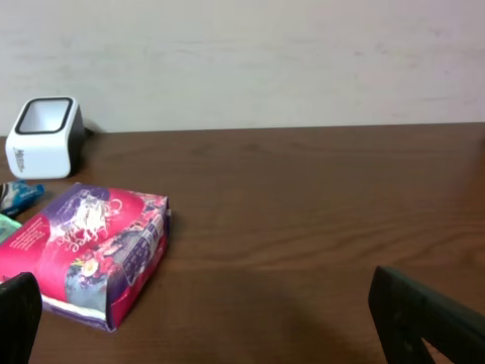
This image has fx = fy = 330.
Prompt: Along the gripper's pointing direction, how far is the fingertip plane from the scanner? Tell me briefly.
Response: 14 inches.

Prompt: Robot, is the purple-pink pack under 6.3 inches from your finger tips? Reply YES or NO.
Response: NO

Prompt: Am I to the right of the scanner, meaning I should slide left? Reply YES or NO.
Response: YES

